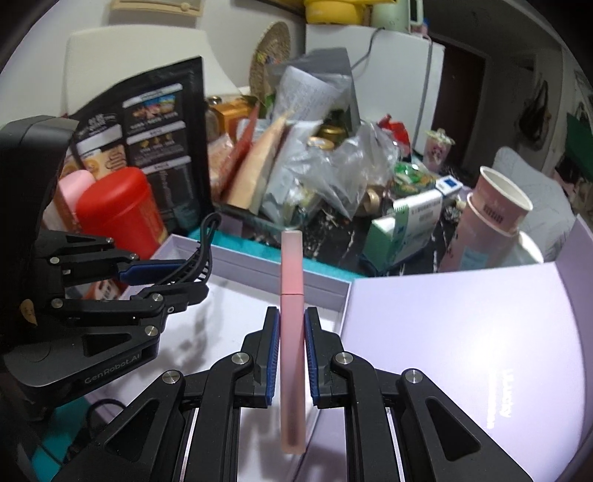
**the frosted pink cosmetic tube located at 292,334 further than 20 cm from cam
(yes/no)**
No

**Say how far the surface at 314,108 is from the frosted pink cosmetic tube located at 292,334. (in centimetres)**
That's roughly 37.5 cm.

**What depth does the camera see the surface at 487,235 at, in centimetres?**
Roughly 19.5 cm.

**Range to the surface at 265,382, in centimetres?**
The camera is 7.0 cm from the surface at 265,382.

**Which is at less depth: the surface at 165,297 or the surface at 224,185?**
The surface at 165,297, it seems.

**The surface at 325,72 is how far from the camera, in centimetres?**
About 33.9 cm.

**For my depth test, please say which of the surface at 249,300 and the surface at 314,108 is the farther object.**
Farther: the surface at 314,108

